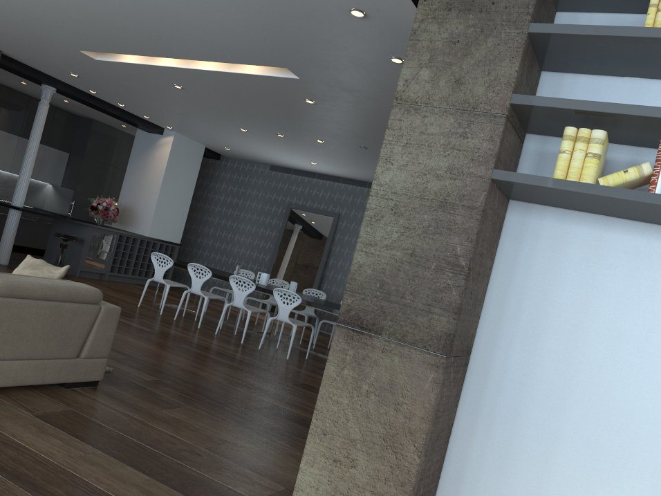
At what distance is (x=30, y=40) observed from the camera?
24.4 ft

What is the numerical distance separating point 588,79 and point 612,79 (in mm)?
102

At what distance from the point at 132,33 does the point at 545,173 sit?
4791 millimetres

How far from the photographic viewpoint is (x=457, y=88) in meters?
2.59

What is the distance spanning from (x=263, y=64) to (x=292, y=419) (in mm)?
3395

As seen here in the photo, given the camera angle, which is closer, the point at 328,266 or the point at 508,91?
the point at 508,91

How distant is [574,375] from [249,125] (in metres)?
7.38

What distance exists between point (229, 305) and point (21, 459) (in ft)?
17.2

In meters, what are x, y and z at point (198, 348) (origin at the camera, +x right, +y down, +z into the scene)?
(-1.46, 1.11, 6.79)

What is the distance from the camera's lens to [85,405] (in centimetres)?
388

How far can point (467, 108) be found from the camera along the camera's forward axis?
8.41 ft

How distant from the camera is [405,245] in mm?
2596

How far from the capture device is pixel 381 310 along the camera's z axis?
2.60 meters

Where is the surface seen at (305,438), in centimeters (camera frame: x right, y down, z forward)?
(-18, 137, 440)

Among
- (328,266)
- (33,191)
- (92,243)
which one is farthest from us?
(33,191)

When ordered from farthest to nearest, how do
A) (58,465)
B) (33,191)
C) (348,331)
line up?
(33,191) > (58,465) > (348,331)

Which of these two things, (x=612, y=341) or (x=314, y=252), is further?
(x=314, y=252)

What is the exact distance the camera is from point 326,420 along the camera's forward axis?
264 cm

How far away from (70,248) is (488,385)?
9376 millimetres

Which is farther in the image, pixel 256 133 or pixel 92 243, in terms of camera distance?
pixel 92 243

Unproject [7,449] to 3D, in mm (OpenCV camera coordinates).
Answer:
(-1555, 968, 2934)

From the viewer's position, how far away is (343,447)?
2591 mm

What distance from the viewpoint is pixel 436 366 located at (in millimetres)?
2464
